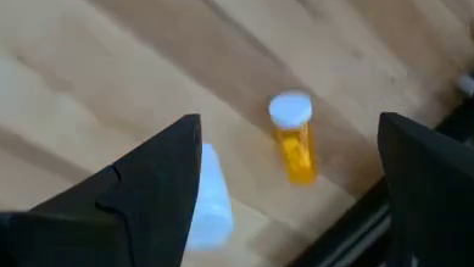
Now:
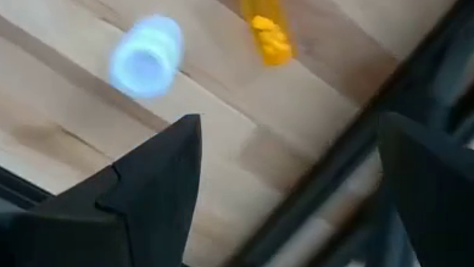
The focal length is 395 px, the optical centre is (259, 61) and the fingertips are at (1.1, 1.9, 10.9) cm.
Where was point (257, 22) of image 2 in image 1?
[287, 144]
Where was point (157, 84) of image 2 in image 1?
[221, 235]
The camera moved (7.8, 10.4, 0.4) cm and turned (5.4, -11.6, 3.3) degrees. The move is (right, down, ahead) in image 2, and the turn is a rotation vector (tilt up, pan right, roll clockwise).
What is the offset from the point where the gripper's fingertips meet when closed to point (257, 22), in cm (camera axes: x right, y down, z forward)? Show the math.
In image 1: (287, 144)
Lens distortion: small
With the camera's turn undone = (287, 144) rotated by (-5.4, 11.6, -3.3) degrees = (378, 184)
Parallax in y = 184 - 22 = 162 px
Pixels from centre = 184 - 61 = 123 px
Depth = (focal length × move down - pixels from centre × move ahead) / parallax = (395 × 10.4 - 123 × 0.4) / 162 = (4108 - 49.2) / 162 = 4058.8 / 162 = 25.1 cm
Right of the camera = (x - centre x) × depth / focal length = (257 - 259) × 25.1 / 395 = -0.1 cm
Down from the camera = (y - centre y) × depth / focal length = (22 - 61) × 25.1 / 395 = -2.5 cm
From the fingertips = (right, down, depth) - fingertips = (-0.1, -2.5, 25.1) - (1.1, 1.9, 10.9) = (-1.2, -4.4, 14.2) cm
Between the fingers? no
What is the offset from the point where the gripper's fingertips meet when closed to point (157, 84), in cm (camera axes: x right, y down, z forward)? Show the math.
In image 1: (221, 235)
Lens distortion: small
With the camera's turn undone = (221, 235) rotated by (-5.4, 11.6, -3.3) degrees = (313, 282)
Parallax in y = 282 - 84 = 198 px
Pixels from centre = 282 - 61 = 221 px
Depth = (focal length × move down - pixels from centre × move ahead) / parallax = (395 × 10.4 - 221 × 0.4) / 198 = (4108 - 88.4) / 198 = 4019.6 / 198 = 20.3 cm
Right of the camera = (x - centre x) × depth / focal length = (157 - 259) × 20.3 / 395 = -5.2 cm
Down from the camera = (y - centre y) × depth / focal length = (84 - 61) × 20.3 / 395 = 1.2 cm
From the fingertips = (right, down, depth) - fingertips = (-5.2, 1.2, 20.3) - (1.1, 1.9, 10.9) = (-6.3, -0.7, 9.4) cm
Between the fingers? no
